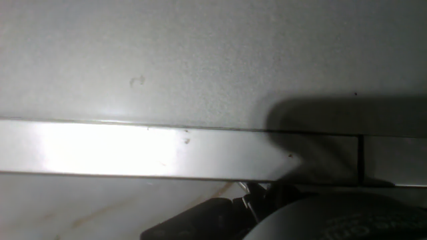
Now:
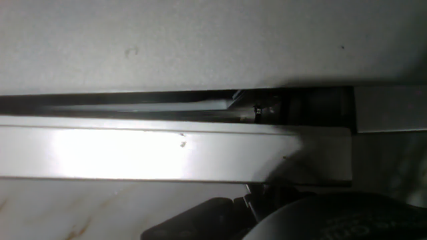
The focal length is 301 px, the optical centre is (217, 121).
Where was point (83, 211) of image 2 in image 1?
[52, 225]
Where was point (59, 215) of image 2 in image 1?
[27, 226]
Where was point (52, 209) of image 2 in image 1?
[21, 219]
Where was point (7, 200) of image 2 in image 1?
out of view
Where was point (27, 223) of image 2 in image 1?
out of view
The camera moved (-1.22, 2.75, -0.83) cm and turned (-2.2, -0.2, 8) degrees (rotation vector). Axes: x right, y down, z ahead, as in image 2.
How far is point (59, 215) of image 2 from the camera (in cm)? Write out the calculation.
In image 1: (27, 226)
Lens distortion: small
Without the rotation = (27, 226) rotated by (2.2, 0.2, -8) degrees = (47, 238)
Shift in y = 238 - 215 = 23 px
Pixels from centre = 238 - 121 = 117 px
Depth = (focal length * move down - pixels from centre * move ahead) / shift = (301 * 2.75 - 117 * (-0.83)) / 23 = (827.75 - (-97.11)) / 23 = 924.86 / 23 = 40.2 cm
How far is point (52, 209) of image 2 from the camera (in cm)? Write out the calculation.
In image 1: (21, 219)
Lens distortion: small
Without the rotation = (21, 219) rotated by (2.2, 0.2, -8) degrees = (40, 232)
Shift in y = 232 - 209 = 23 px
Pixels from centre = 232 - 121 = 111 px
Depth = (focal length * move down - pixels from centre * move ahead) / shift = (301 * 2.75 - 111 * (-0.83)) / 23 = (827.75 - (-92.13)) / 23 = 919.88 / 23 = 40.0 cm
